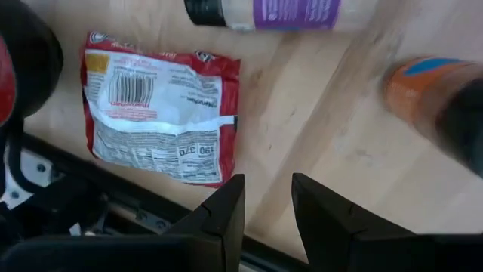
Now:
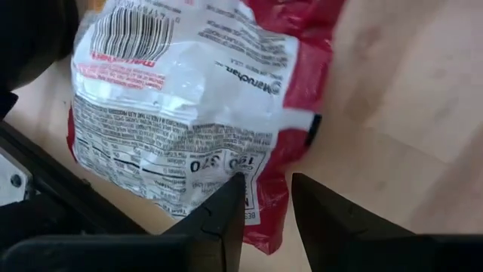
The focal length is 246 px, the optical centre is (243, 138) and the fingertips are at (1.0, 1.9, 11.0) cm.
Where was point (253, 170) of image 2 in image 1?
[213, 151]
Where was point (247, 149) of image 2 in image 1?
[207, 140]
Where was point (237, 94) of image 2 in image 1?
[195, 111]
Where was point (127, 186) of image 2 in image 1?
[143, 167]
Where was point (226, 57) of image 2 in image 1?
[185, 92]
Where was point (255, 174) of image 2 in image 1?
[215, 153]
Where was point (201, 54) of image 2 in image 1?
[172, 93]
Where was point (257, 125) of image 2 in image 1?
[209, 126]
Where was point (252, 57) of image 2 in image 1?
[199, 90]
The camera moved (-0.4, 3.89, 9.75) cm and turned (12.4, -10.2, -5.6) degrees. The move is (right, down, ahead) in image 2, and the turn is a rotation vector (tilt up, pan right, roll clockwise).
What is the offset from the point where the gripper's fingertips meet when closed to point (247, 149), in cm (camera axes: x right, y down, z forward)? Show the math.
In image 1: (207, 140)
Lens distortion: small
With the camera's turn undone = (207, 140) rotated by (-12.4, 10.2, 5.6) degrees = (248, 192)
Shift in y = 192 - 149 = 43 px
Pixels from centre = 192 - 138 = 54 px
Depth = (focal length * move down - pixels from centre * move ahead) / shift = (246 * 3.89 - 54 * 9.75) / 43 = (956.94 - 526.5) / 43 = 430.44 / 43 = 10.0 cm
Right of the camera = (x - centre x) * depth / focal length = (247 - 243) * 10.0 / 246 = 0.2 cm
Down from the camera = (y - centre y) * depth / focal length = (149 - 138) * 10.0 / 246 = 0.4 cm
Offset = (right, down, depth) - fingertips = (0.2, 0.4, 10.0) - (1.0, 1.9, 11.0) = (-0.8, -1.5, -1.0) cm
Would the fingertips close on that exact spot? maybe
